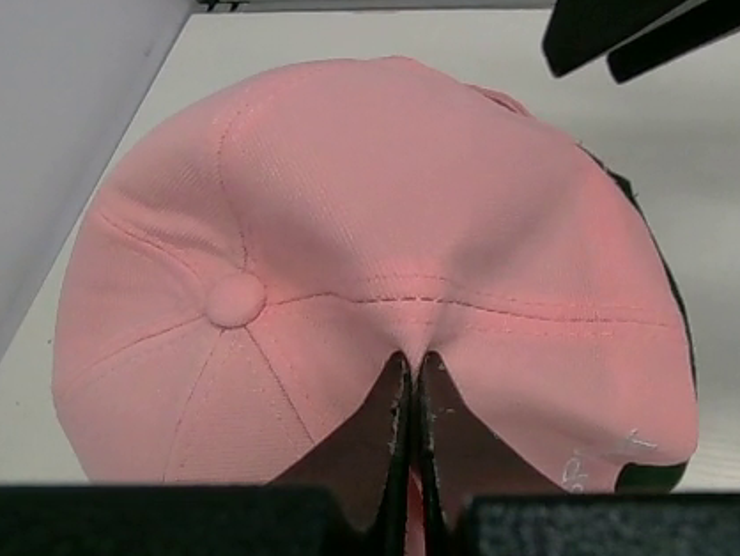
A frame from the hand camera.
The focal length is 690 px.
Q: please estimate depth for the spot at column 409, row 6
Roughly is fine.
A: 0.66 m.
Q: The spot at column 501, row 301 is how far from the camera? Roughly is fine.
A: 0.15 m.
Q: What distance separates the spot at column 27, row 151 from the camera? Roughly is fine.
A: 0.60 m.
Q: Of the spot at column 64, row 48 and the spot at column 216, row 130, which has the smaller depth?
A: The spot at column 216, row 130.
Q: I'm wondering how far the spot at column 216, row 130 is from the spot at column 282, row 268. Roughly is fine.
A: 0.04 m.
